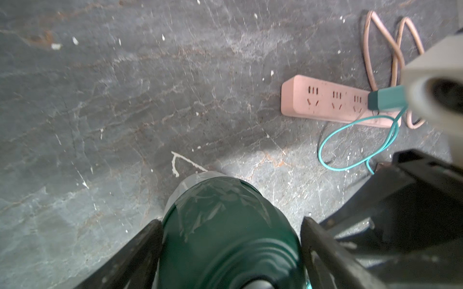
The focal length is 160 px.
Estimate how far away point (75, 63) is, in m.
0.140
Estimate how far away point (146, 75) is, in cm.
16.0
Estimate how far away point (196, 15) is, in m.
0.178
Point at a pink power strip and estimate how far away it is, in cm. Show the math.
Position in the image: (314, 98)
Endpoints: (337, 121), (341, 85)
Size in the image = √((341 − 337)² + (121 − 85)²) = 36 px
Physical size ≈ 4.6 cm
Distance = focal length × physical size / size in the image = 160 × 4.6 / 36 = 20.4 cm
